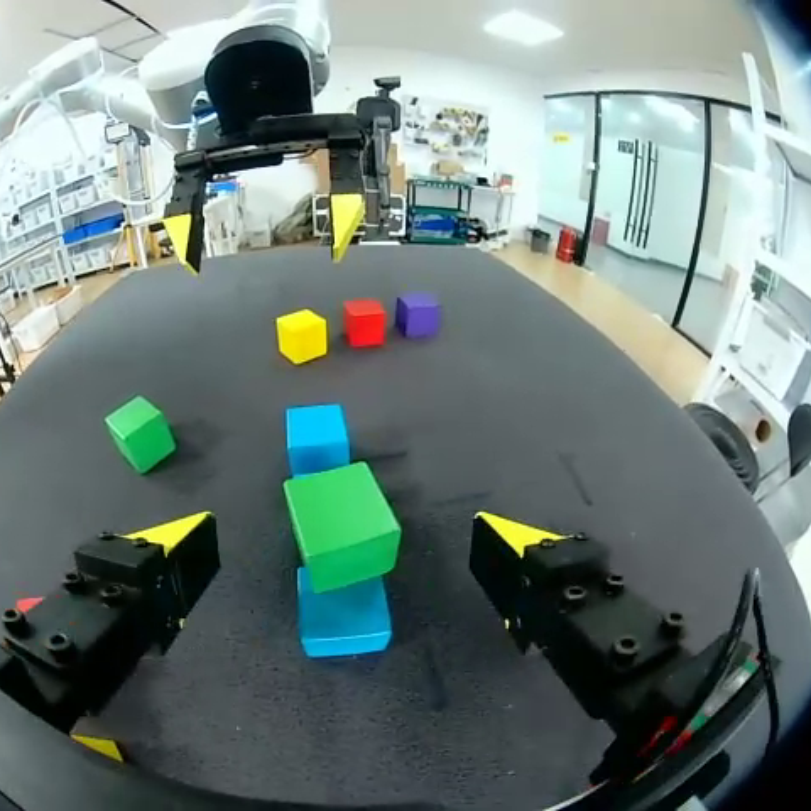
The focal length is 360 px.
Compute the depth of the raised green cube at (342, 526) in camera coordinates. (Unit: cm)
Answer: 10.0 cm
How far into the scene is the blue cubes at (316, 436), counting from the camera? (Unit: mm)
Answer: 175 mm
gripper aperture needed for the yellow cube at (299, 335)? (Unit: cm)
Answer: 4.2 cm
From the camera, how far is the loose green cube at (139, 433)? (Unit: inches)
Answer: 6.9 in
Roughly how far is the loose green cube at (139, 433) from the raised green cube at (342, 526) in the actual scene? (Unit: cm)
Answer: 14.4 cm
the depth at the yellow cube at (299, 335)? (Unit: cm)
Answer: 27.5 cm
